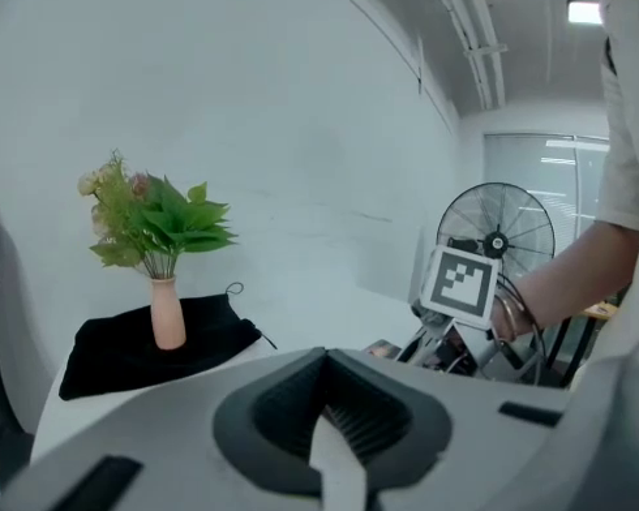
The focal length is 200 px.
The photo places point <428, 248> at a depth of 1.46 m.
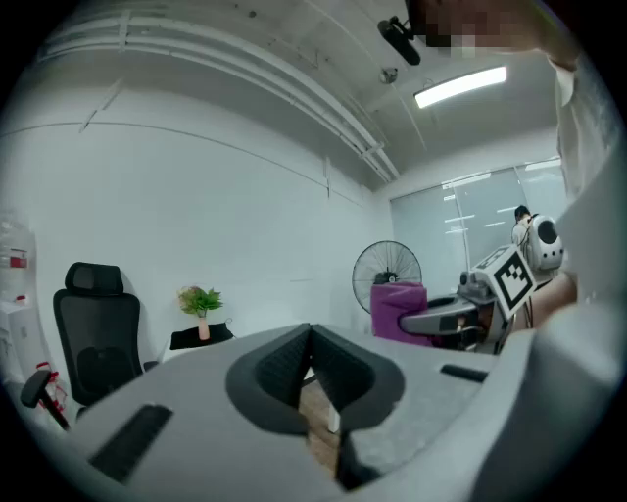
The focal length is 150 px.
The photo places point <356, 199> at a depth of 2.24 m.
